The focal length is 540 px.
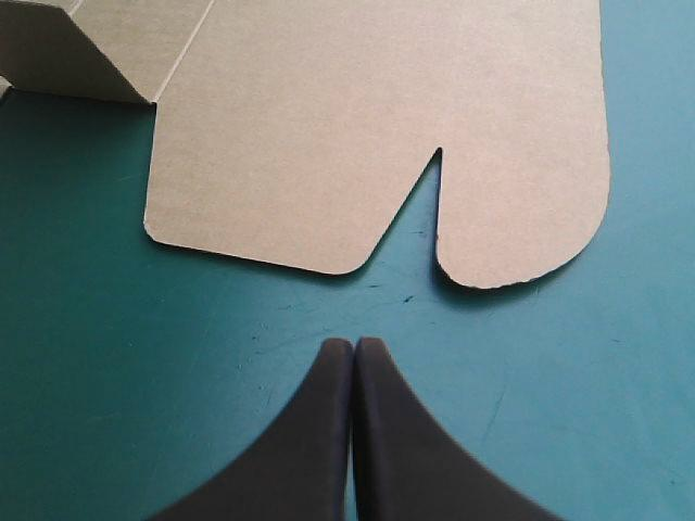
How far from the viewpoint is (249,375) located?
239 millimetres

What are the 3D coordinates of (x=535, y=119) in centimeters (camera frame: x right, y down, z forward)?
(10.8, -6.6, 30.7)

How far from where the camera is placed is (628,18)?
345mm

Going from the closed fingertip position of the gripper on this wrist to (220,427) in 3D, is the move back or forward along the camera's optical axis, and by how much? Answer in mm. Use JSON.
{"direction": "forward", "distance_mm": 106}

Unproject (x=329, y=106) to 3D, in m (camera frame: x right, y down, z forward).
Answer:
(-0.010, -0.075, 0.312)

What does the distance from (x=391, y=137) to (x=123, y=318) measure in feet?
0.546

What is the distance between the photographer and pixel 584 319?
24.0 centimetres

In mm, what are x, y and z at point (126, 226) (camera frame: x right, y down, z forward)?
(-114, -5, 281)

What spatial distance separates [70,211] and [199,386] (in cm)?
12.4

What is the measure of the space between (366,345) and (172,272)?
0.584 ft

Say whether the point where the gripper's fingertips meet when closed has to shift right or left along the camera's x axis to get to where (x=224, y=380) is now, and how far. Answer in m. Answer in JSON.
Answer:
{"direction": "left", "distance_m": 0.055}

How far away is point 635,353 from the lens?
0.762 ft

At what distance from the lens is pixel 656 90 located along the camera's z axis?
31.1 centimetres

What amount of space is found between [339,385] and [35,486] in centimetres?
18.9

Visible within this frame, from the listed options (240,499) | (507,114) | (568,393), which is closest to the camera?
(240,499)

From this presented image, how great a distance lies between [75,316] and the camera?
0.257m

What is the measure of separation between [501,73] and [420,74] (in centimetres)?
4.8

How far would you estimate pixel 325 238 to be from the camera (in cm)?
27.1

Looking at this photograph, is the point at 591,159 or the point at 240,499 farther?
the point at 591,159

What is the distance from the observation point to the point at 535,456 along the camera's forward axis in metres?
0.213

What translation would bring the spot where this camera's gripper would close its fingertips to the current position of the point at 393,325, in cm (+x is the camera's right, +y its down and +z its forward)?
(2.0, 0.9, 12.1)

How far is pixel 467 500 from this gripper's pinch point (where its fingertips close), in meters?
0.061

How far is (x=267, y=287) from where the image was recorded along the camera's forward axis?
0.850 ft

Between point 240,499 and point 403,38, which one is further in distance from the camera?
point 403,38

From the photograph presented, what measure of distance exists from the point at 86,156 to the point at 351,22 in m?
0.181

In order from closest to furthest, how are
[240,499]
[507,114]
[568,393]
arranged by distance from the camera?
[240,499] < [568,393] < [507,114]
